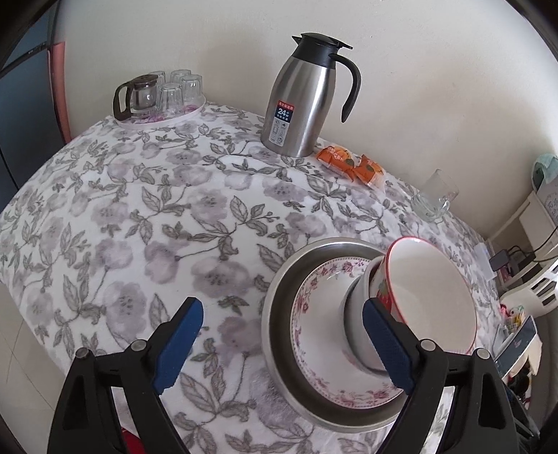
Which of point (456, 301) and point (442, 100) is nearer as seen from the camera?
point (456, 301)

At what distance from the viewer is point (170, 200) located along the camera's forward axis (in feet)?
1.056

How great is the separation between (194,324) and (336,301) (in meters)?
0.201

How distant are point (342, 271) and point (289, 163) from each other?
0.893ft

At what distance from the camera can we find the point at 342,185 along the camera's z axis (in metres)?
0.421

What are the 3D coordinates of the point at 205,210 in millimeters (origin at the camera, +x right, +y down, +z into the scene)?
(-113, -26, 328)

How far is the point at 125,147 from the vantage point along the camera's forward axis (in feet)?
1.245

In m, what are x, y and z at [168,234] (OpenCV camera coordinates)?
(-0.157, 0.009, 0.286)

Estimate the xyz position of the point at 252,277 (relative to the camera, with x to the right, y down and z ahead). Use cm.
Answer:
(-3.5, 6.5, 27.9)

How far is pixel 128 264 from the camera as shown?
24.3 cm

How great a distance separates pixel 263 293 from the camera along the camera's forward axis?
27.0 cm

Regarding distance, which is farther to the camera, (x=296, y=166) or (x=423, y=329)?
(x=296, y=166)

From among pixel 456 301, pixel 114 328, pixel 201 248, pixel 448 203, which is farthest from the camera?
pixel 448 203

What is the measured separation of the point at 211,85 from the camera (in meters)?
0.559

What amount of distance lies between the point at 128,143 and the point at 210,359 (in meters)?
0.471

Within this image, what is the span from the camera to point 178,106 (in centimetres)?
46.8

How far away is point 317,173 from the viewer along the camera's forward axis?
45.5cm

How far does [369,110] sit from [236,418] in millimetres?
671

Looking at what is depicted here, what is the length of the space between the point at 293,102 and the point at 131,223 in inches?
13.99

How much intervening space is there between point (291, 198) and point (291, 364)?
27.5 centimetres

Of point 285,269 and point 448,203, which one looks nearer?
point 285,269

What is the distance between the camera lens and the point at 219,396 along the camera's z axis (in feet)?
0.588

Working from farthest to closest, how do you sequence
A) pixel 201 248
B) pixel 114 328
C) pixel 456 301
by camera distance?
pixel 201 248, pixel 114 328, pixel 456 301
